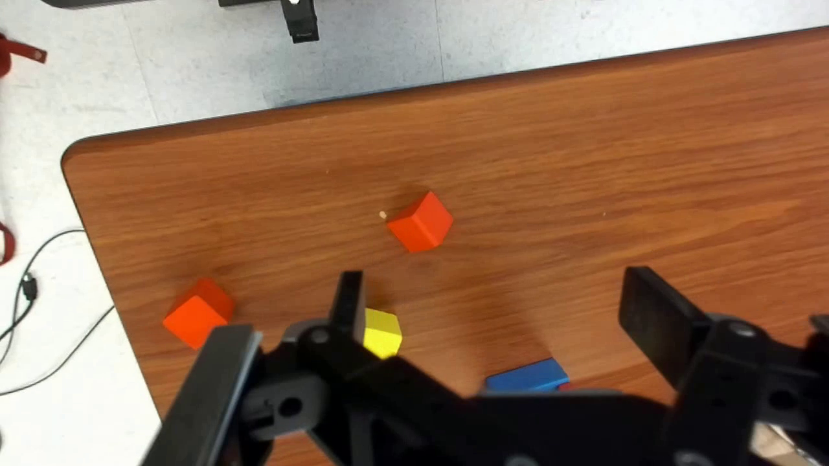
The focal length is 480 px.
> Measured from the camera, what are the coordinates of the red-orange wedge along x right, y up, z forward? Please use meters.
(0.004, 0.008, 0.309)
